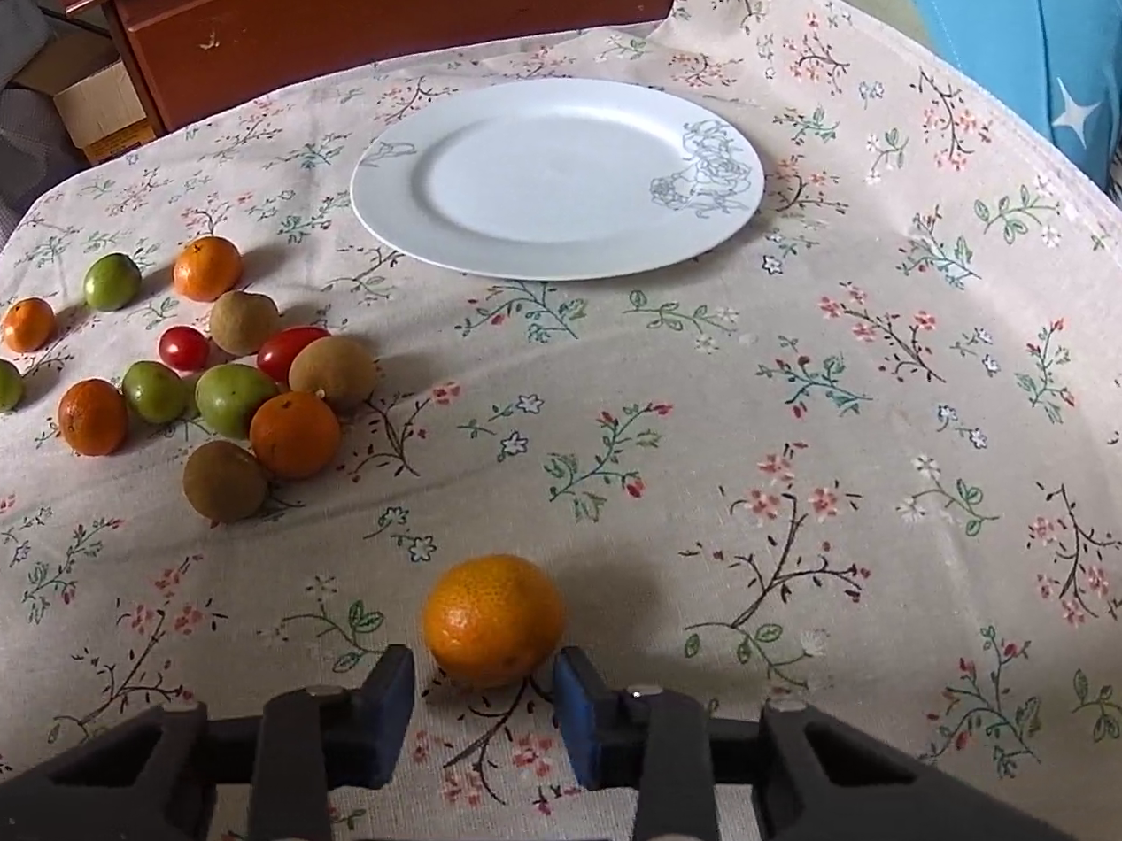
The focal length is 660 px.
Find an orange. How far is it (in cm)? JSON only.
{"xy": [491, 616], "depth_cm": 15.3}
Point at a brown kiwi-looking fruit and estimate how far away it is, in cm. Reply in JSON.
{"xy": [241, 320], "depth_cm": 24.7}
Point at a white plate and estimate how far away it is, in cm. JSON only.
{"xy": [541, 177], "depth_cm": 29.9}
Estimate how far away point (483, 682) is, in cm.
15.9
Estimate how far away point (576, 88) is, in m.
0.338
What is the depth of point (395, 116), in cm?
37.0
